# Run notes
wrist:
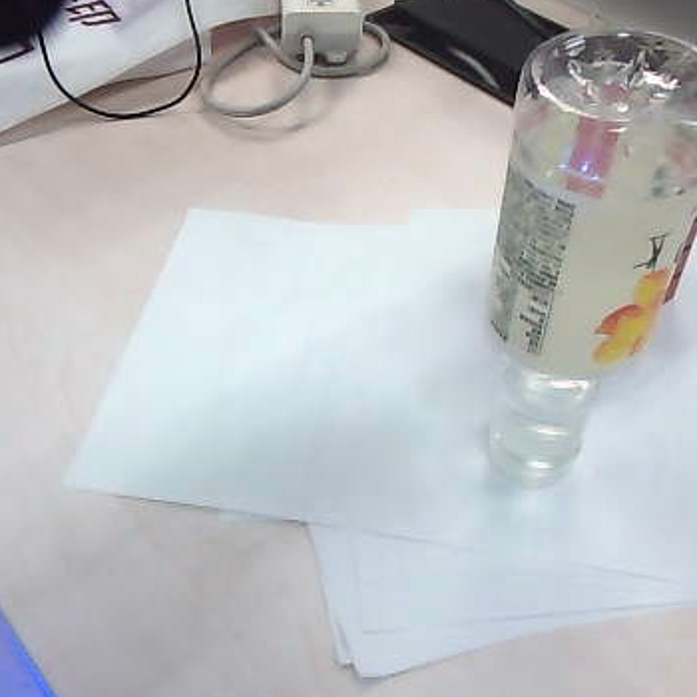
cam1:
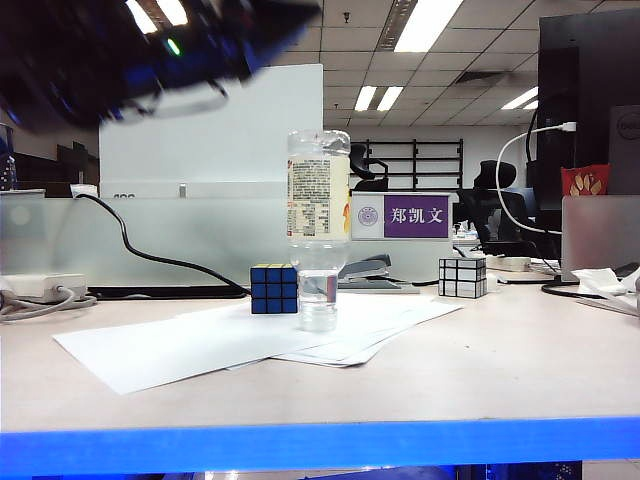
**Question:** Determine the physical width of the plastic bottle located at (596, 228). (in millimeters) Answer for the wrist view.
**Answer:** 63

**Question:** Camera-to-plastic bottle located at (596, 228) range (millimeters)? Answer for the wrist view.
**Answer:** 291

